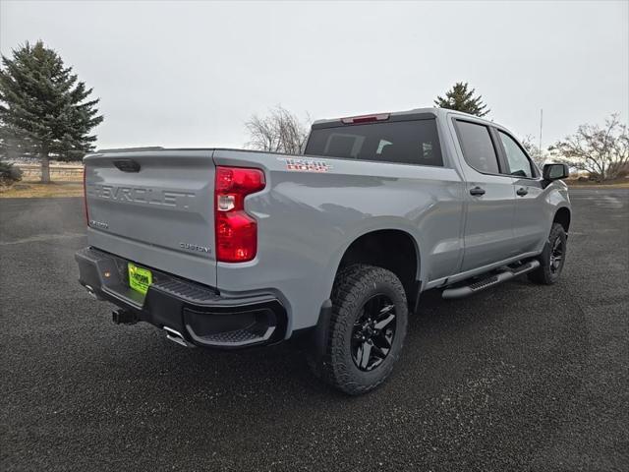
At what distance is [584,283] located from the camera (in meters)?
5.18

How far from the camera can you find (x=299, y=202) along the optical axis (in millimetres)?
2053

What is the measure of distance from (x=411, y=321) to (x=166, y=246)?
2558 mm

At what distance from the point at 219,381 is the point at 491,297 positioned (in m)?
3.31

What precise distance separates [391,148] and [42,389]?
10.2 ft

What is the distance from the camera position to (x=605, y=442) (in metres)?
2.12

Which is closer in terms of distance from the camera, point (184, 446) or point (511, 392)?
point (184, 446)

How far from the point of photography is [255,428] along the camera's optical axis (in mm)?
2250

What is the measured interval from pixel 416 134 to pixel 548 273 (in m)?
2.94

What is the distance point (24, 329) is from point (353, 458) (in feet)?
10.2

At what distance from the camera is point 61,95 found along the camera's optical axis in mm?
23703

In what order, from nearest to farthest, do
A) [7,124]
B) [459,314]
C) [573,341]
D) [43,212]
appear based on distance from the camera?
[573,341], [459,314], [43,212], [7,124]

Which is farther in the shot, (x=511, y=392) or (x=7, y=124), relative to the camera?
(x=7, y=124)

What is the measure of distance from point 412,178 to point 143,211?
5.64ft

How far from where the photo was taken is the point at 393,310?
271 centimetres

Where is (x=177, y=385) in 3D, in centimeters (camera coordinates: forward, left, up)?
(266, 90, -99)

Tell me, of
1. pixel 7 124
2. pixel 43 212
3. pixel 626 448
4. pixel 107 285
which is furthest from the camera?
pixel 7 124

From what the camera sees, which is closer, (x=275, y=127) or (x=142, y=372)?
(x=142, y=372)

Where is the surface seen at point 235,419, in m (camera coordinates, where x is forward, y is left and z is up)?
(2.32, 0.46, -1.06)

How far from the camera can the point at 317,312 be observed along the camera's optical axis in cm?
222

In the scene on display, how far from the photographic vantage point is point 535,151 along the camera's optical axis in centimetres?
4803

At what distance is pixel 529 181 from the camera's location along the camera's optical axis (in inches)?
170

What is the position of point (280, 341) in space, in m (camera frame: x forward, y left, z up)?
(2.11, 0.18, -0.55)
